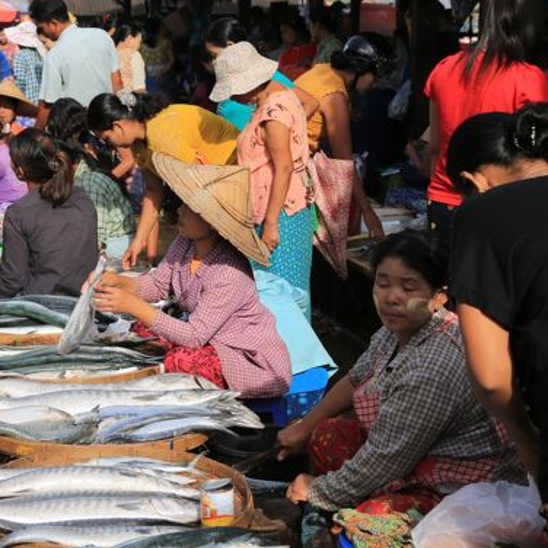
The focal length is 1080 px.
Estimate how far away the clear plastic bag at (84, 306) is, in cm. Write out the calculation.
Edges: (104, 255), (59, 354)
True size ≈ 38.5 cm
Apparent size = √((104 − 59)² + (354 − 255)²) = 109 px
Distance = focal length × true size ÷ apparent size = 1080 × 38.5 ÷ 109 = 381.5 cm
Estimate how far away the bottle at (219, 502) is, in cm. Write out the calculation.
Edges: (217, 478), (217, 527)
True size ≈ 12.9 cm
Apparent size = 527 − 478 = 49 px
Distance = focal length × true size ÷ apparent size = 1080 × 12.9 ÷ 49 = 284.3 cm
